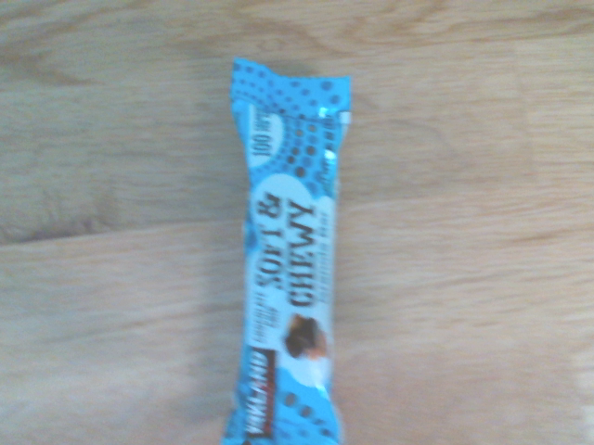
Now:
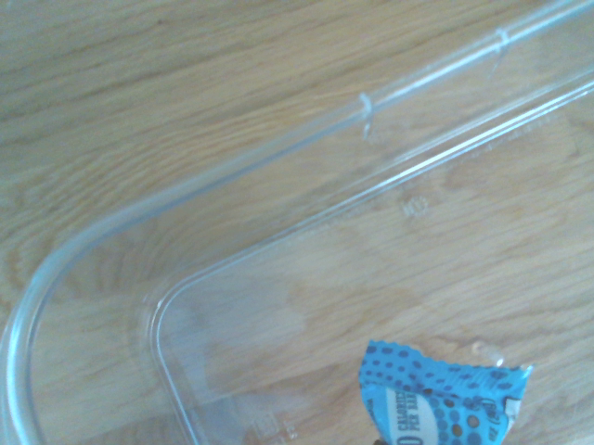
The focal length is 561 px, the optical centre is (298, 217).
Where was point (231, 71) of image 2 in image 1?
out of view
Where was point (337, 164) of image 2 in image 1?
out of view
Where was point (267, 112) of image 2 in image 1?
out of view
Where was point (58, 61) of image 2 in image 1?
out of view
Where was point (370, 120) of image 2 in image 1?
out of view
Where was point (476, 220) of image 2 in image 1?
out of view
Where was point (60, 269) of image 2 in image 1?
out of view
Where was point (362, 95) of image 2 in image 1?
out of view
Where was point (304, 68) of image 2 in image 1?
out of view
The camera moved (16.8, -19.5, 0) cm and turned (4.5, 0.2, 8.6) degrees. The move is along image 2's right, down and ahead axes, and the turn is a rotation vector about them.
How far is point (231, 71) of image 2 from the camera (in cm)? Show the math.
Match in image 1: out of view, so can't triangulate
Depth ≈ 23.9 cm
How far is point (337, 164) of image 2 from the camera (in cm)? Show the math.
Match in image 1: out of view, so can't triangulate
Depth ≈ 23.7 cm
